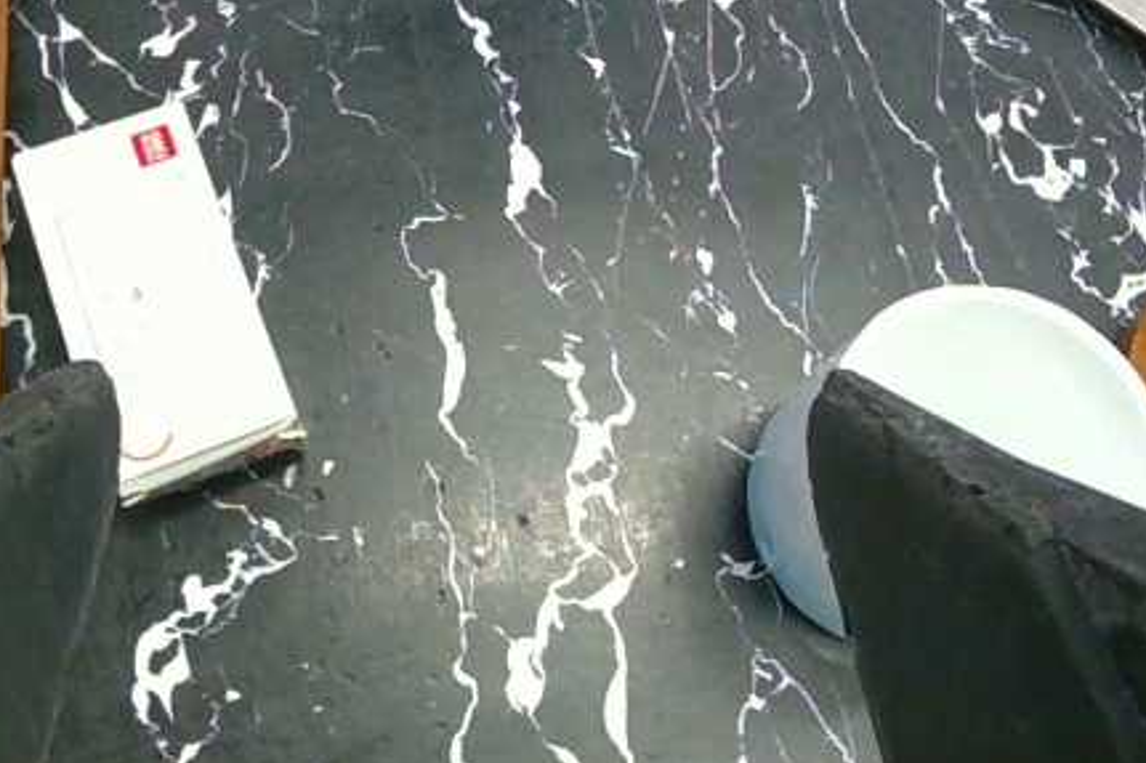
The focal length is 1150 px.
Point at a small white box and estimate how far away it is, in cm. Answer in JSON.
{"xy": [120, 198], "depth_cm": 34.8}
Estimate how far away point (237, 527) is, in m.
0.35
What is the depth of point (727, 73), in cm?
41.9
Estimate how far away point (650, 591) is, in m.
0.35
